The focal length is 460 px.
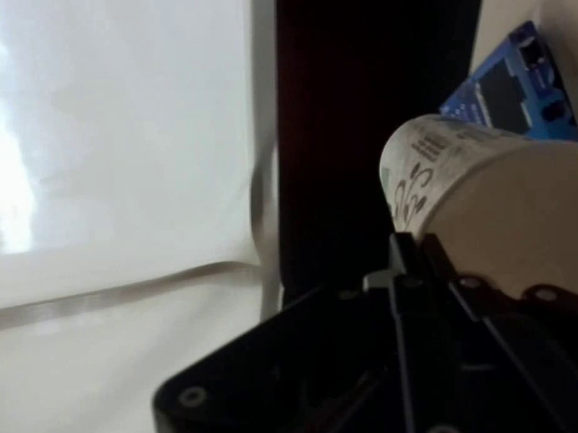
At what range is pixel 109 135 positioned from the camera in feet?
3.97

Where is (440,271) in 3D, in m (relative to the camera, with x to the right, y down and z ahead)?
(0.045, 0.017, 0.134)

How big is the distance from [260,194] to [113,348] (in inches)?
26.67

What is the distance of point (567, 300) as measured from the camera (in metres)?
0.11

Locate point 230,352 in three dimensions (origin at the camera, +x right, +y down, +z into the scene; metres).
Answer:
(-0.012, 0.029, 0.099)

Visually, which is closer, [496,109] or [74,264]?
[496,109]

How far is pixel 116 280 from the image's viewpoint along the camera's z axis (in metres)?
1.40

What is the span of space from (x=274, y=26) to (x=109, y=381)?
1206mm

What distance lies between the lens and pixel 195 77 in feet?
3.92

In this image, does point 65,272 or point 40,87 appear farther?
point 65,272

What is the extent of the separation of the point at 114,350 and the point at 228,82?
90.9 centimetres

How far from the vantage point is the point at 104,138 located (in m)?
1.21

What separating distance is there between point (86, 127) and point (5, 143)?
0.18 m

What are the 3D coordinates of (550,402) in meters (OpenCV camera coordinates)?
(0.043, 0.031, 0.073)

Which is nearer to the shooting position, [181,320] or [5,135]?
[5,135]

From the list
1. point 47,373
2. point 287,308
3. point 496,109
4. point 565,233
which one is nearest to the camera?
point 287,308

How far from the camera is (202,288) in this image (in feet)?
4.94

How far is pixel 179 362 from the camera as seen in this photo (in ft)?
5.26

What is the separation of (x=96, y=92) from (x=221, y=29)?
34.0cm

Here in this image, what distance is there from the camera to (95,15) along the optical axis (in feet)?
3.57

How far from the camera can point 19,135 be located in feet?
3.78

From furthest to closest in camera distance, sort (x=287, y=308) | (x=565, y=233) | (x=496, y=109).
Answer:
(x=496, y=109)
(x=565, y=233)
(x=287, y=308)

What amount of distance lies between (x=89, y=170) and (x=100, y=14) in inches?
15.06
